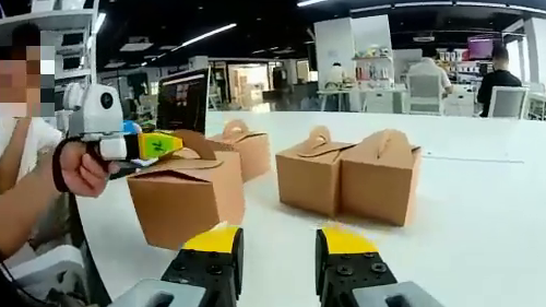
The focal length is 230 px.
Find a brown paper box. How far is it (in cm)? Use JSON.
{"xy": [307, 166], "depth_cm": 30.2}
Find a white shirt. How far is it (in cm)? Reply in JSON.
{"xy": [425, 66], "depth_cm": 227.7}
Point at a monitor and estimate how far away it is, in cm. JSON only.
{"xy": [182, 95], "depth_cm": 78.3}
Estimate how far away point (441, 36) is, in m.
4.32
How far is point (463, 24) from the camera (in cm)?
389.3
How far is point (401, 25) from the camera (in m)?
4.69
